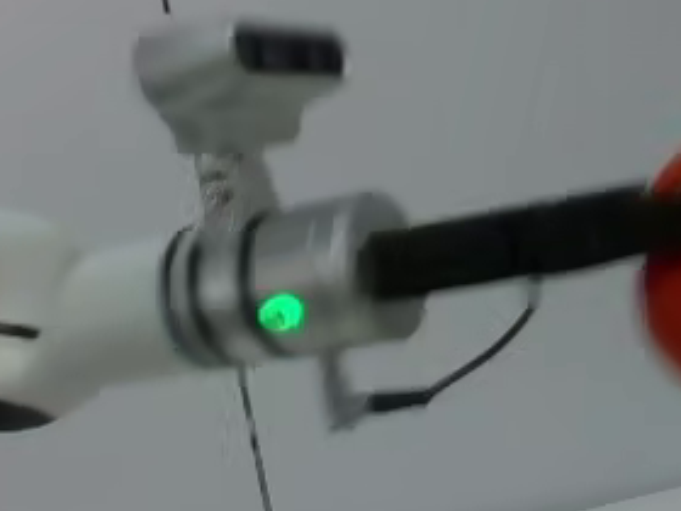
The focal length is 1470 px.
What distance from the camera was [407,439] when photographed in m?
0.895

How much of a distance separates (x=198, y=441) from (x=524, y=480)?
0.205 m

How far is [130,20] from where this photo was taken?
0.838 m

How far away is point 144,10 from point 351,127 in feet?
0.441

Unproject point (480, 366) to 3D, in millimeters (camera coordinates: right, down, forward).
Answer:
(86, 68, 899)

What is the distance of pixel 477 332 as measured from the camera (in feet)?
2.940

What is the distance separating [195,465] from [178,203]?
154mm

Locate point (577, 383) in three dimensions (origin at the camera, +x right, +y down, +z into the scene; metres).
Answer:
(0.148, 0.080, 0.912)

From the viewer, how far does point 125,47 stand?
0.839 meters

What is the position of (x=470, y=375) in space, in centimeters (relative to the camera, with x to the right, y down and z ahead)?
(8.0, 7.4, 89.9)

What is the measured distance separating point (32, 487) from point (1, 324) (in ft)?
1.009

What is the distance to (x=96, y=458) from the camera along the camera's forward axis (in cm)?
85.6

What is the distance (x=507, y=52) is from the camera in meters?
0.881

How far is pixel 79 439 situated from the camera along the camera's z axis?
85.4cm

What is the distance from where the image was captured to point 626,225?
470 mm

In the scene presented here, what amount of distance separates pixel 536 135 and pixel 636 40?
0.281ft

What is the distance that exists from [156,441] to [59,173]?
0.164m

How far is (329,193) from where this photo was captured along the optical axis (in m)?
0.868
